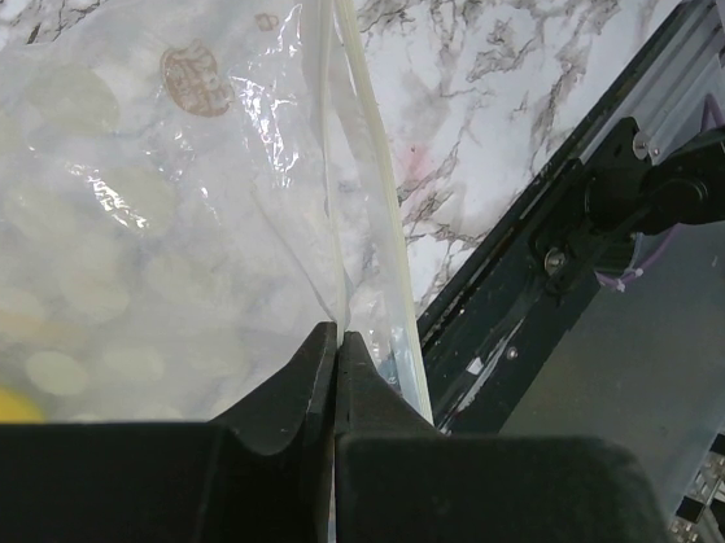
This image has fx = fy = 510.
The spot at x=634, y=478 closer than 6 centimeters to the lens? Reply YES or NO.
YES
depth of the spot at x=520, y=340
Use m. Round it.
about 0.48 meters
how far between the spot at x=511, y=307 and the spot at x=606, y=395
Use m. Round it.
about 0.19 meters
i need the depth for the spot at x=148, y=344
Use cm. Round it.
about 30 centimeters
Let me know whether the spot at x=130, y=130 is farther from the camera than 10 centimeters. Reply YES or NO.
YES
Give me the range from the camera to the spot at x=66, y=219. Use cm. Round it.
about 27 centimeters
